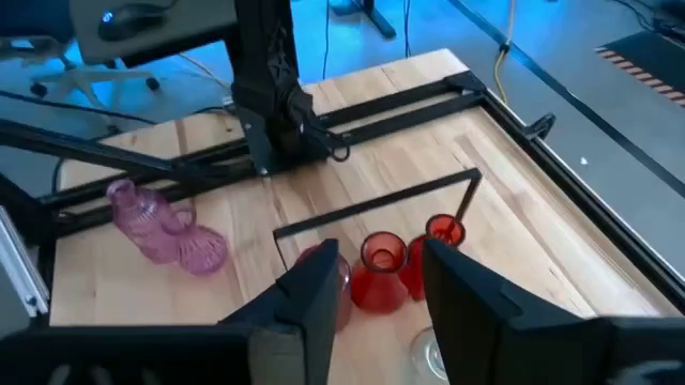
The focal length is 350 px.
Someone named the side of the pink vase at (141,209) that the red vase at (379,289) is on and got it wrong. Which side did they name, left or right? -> left
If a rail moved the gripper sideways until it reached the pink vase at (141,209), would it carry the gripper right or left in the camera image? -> left
